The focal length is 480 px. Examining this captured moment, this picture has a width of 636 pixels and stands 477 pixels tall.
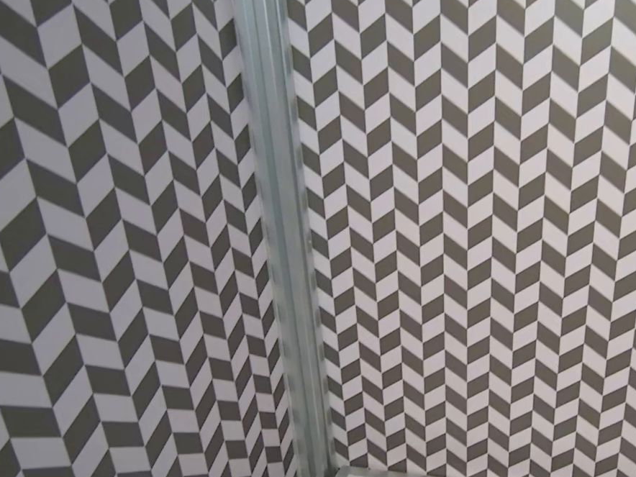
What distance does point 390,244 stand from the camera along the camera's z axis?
1.691 ft

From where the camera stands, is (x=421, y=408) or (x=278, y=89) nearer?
(x=278, y=89)

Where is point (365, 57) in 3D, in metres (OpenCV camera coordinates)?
(0.050, -0.154, 0.488)

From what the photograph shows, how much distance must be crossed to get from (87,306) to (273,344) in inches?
8.26

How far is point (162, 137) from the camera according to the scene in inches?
16.83

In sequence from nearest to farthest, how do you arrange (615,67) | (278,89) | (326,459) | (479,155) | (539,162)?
(615,67), (539,162), (479,155), (278,89), (326,459)

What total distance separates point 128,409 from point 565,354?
1.233 ft

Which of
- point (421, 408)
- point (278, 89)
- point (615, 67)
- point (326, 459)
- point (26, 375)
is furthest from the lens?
point (326, 459)

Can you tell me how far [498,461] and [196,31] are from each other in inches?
18.80

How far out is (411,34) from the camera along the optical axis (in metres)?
0.462

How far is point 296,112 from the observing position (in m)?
0.527

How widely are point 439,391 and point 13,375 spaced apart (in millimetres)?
355

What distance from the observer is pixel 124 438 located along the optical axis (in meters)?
0.396

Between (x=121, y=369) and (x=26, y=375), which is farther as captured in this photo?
(x=121, y=369)

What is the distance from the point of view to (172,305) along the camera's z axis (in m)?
0.433

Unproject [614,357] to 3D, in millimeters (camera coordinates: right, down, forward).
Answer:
(294, 110, 423)

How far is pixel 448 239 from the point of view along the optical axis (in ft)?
1.587

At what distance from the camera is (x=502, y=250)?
459 millimetres

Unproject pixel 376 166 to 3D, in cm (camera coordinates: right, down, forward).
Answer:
(6.1, -6.5, 50.4)

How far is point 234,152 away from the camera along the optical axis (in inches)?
19.62

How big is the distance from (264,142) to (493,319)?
27.1cm

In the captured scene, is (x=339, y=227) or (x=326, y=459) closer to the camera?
(x=339, y=227)

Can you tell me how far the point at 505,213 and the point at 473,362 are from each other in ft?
0.527
